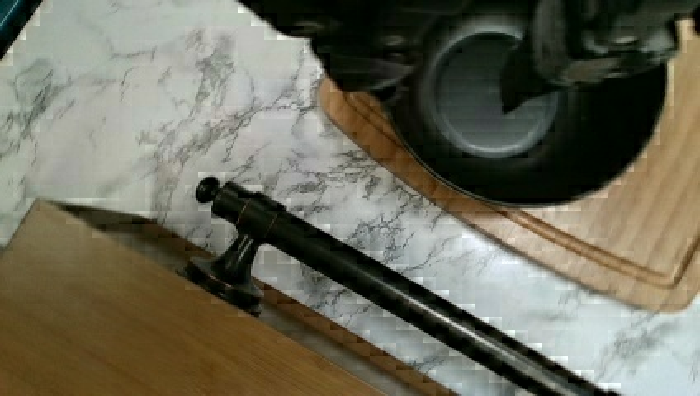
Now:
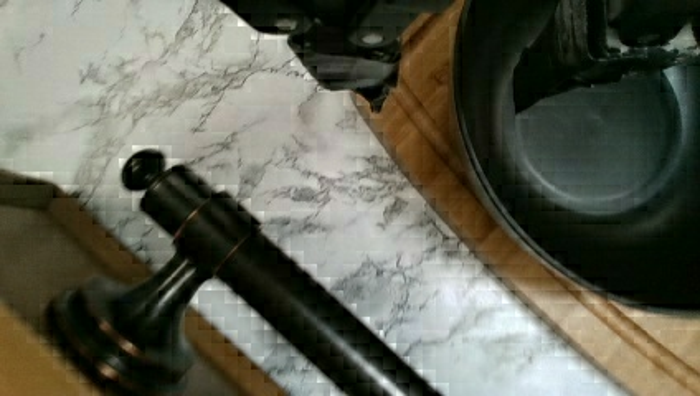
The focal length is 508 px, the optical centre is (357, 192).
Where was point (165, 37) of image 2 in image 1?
[189, 102]
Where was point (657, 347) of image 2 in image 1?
[568, 237]
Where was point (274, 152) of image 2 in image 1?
[281, 163]
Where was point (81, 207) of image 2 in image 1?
[161, 226]
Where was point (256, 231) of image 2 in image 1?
[283, 211]
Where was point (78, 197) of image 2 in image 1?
[156, 222]
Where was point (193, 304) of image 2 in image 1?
[250, 276]
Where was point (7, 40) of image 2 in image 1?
[81, 127]
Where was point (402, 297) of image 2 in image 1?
[390, 242]
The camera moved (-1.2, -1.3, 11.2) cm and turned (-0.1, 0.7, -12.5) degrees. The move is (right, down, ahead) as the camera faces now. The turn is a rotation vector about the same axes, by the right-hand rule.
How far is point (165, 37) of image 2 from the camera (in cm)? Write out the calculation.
Same point in image 1: (189, 102)
Lens distortion: small
Without the rotation = (189, 102) rotated by (0.1, -0.7, 12.5) degrees = (206, 66)
Shift in x = 206 - 165 = 41 px
Pixels from centre = 206 - 357 = -151 px
Depth = (focal length · move right - pixels from centre · move ahead) / shift = (508 · (-1.2) - (-151) · 11.2) / 41 = (-609.6 - (-1691.2)) / 41 = 1081.6 / 41 = 26.4 cm
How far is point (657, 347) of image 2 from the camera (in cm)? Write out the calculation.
Same point in image 1: (568, 237)
Lens distortion: small
Without the rotation = (568, 237) rotated by (0.1, -0.7, 12.5) degrees = (546, 280)
Shift in x = 546 - 657 = -111 px
Pixels from centre = 546 - 357 = 189 px
Depth = (focal length · move right - pixels from centre · move ahead) / shift = (508 · (-1.2) - 189 · 11.2) / (-111) = (-609.6 - 2116.8) / (-111) = -2726.4 / (-111) = 24.6 cm
